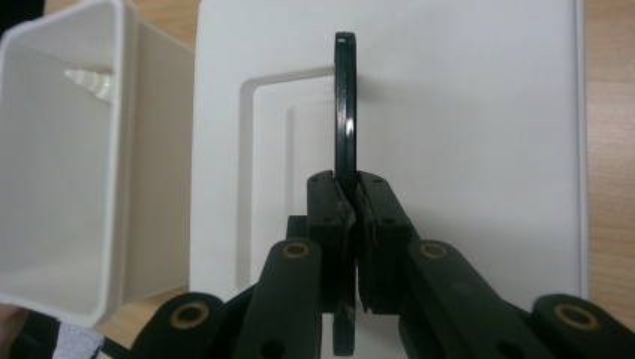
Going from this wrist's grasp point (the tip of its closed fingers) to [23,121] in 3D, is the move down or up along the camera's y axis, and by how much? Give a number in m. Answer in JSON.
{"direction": "up", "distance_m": 0.063}

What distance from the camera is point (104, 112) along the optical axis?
0.37m

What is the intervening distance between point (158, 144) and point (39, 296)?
167 millimetres

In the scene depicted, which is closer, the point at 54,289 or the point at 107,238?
the point at 107,238

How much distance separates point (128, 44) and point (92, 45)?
115mm

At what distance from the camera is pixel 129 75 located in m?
0.23

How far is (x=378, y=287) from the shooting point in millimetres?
75

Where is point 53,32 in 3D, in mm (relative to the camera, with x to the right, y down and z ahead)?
(-237, -132, 290)

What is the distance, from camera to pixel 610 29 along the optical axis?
20.9 centimetres

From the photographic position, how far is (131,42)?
231mm

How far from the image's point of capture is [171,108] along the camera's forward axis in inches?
10.55

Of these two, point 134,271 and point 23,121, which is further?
point 23,121

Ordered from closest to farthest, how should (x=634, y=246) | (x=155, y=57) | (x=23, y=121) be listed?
1. (x=634, y=246)
2. (x=155, y=57)
3. (x=23, y=121)

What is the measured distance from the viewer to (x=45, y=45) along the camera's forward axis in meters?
0.31

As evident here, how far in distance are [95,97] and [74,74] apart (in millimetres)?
32

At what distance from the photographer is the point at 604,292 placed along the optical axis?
0.672 ft

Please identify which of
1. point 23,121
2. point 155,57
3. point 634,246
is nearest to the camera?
point 634,246

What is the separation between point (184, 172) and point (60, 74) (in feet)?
0.64

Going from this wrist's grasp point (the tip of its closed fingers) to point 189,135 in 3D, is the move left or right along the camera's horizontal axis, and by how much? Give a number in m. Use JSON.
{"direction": "left", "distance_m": 0.121}

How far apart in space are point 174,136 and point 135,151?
0.04m

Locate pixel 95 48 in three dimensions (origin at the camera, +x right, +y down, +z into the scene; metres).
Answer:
(-0.214, -0.126, 0.311)

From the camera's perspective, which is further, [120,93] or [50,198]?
[50,198]

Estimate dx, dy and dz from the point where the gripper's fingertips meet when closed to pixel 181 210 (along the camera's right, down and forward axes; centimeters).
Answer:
(-12.5, 2.0, 16.9)

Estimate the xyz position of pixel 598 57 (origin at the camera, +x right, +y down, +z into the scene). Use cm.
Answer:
(18.3, -7.9, 21.1)

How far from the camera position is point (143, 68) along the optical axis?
9.56 inches

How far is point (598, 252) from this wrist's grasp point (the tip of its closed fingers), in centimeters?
20.0

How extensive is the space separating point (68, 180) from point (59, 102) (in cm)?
8.2
